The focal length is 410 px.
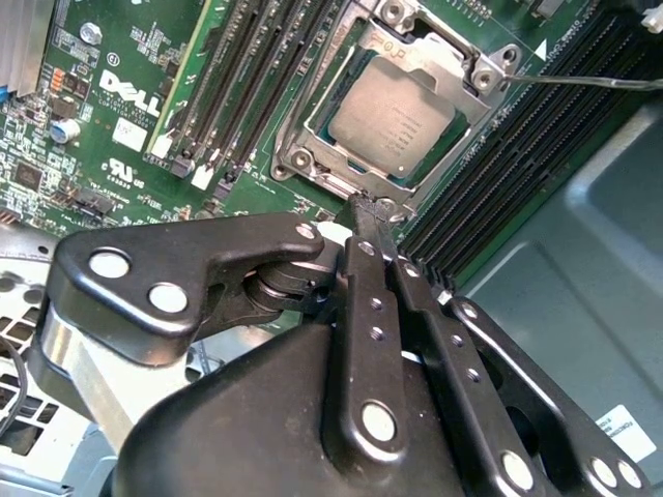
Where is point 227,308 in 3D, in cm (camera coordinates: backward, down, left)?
(-10.3, 1.5, 2.6)

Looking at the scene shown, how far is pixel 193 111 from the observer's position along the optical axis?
0.571 feet

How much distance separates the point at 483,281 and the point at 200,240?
0.171m

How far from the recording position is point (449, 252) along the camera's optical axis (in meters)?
0.214

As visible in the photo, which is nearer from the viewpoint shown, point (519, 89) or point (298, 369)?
point (298, 369)

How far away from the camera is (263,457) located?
5.6 cm

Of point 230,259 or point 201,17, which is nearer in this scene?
point 230,259

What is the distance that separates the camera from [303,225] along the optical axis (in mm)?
118

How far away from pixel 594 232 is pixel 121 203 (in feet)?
0.718

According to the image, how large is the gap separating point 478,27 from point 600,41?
0.164ft

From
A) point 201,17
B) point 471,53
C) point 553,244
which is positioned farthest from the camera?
point 553,244

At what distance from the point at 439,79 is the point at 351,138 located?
0.042 m

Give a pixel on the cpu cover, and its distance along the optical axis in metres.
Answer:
[449, 79], 0.156 metres

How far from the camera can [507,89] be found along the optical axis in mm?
173

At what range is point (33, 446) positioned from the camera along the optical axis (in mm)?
194

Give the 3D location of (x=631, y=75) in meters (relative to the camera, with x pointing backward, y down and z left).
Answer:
(-0.169, -0.072, -0.126)

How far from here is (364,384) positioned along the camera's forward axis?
2.69 inches

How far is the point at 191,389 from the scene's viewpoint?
61 mm
